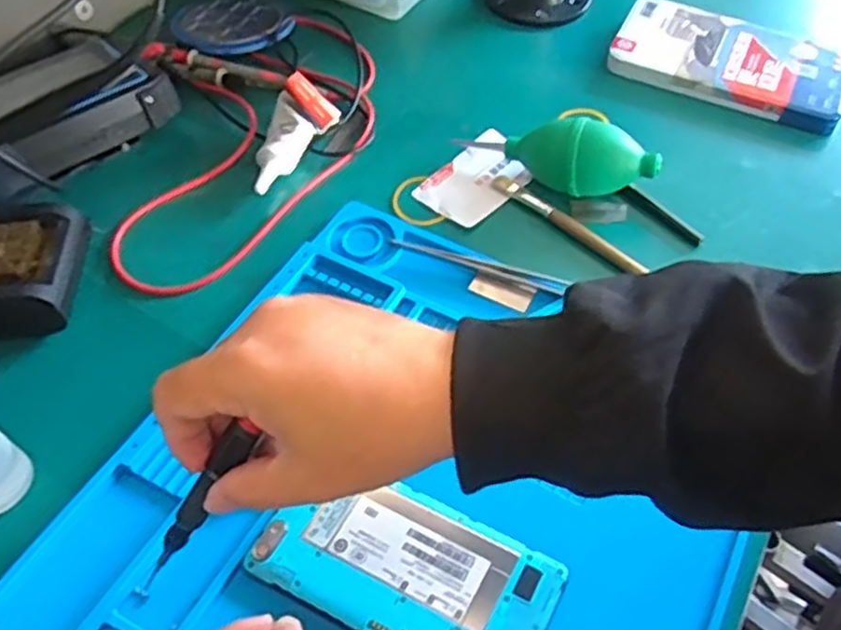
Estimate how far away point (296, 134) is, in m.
0.49
